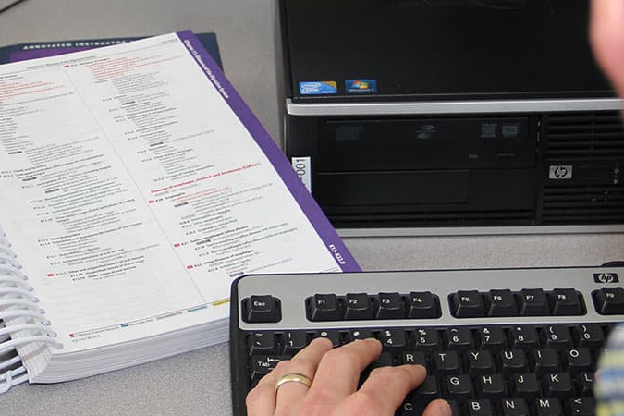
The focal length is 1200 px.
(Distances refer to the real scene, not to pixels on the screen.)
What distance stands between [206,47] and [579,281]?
44 centimetres

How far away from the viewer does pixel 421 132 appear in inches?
34.3

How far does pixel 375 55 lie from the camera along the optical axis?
0.91m

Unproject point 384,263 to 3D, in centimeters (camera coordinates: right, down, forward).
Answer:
(5, 4, 88)

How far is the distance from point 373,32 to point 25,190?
0.98 feet

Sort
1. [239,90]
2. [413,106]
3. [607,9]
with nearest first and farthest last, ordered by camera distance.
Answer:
[607,9] → [413,106] → [239,90]

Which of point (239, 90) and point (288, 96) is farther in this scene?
point (239, 90)

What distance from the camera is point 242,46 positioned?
3.75 feet

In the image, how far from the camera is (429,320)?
753 millimetres

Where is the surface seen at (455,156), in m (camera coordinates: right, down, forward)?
(0.11, -0.04, 0.88)

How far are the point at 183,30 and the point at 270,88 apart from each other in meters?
0.14

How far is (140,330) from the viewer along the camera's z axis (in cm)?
76

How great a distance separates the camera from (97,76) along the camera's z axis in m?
0.97

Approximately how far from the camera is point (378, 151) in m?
0.88

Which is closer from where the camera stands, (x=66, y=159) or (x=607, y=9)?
(x=607, y=9)

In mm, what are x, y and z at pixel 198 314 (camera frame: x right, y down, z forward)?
(-74, 69, 775)

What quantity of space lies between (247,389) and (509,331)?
167 millimetres

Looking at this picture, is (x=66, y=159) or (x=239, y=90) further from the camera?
(x=239, y=90)

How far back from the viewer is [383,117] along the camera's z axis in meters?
0.86

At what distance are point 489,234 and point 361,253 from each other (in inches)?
4.1

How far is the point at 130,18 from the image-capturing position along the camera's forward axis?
119cm

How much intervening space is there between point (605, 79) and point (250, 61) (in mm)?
360

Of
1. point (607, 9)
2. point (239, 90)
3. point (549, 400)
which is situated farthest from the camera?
point (239, 90)
